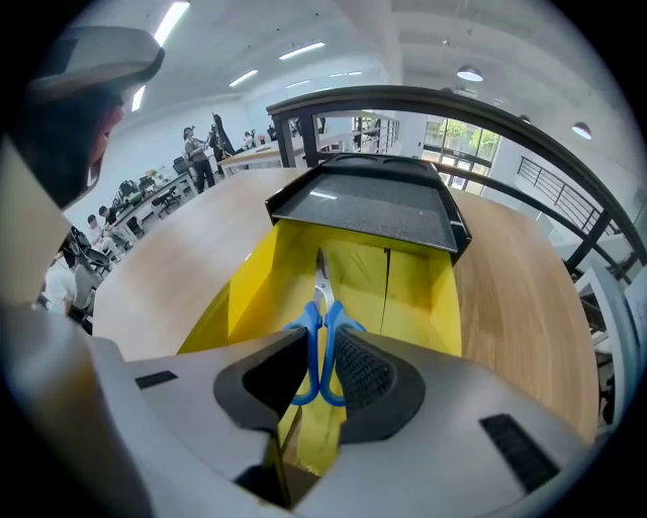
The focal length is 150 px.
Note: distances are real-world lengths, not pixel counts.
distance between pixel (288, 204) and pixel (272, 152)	1035 mm
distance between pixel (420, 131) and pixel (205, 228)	6895 mm
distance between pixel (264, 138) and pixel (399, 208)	6752 mm
